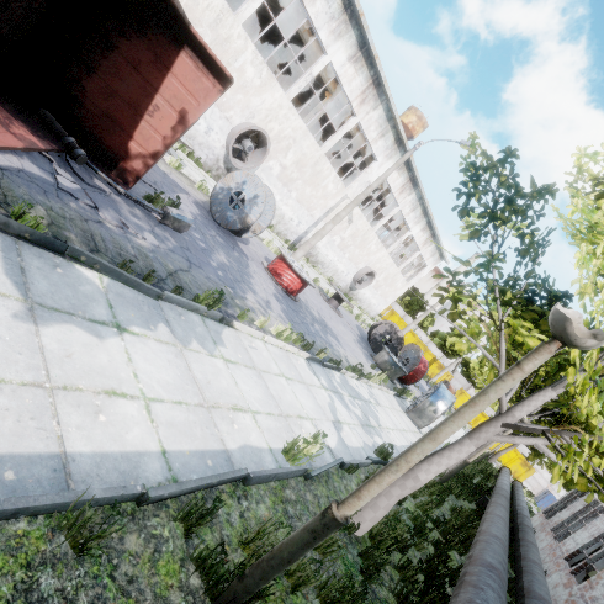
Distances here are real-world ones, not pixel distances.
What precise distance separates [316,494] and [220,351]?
261 centimetres

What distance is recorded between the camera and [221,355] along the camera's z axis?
20.9 feet

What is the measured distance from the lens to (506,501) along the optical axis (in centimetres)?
1186

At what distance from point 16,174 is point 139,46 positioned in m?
3.38

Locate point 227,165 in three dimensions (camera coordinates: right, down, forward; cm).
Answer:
(-374, -685, 1996)

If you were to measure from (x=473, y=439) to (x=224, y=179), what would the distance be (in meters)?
11.2

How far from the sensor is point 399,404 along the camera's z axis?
17448 millimetres

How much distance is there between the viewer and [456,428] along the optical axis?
8.01 feet

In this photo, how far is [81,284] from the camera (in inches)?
186

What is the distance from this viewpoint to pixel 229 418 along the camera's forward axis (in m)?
5.22

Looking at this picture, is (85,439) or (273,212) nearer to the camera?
(85,439)

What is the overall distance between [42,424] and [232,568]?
2.02m

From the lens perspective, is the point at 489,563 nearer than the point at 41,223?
No

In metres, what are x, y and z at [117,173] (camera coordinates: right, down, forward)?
(-3.72, -2.60, 8.04)

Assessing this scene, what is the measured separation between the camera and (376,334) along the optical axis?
23.4 meters

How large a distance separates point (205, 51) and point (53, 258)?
16.6 feet

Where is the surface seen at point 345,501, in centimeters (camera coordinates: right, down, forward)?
(31, 140, 276)

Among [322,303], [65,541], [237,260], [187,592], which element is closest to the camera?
[65,541]

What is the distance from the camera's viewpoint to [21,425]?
287 centimetres

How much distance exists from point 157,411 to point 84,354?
0.92 meters

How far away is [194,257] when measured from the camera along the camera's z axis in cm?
887

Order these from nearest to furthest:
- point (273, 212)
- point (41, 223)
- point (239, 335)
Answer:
point (41, 223)
point (239, 335)
point (273, 212)
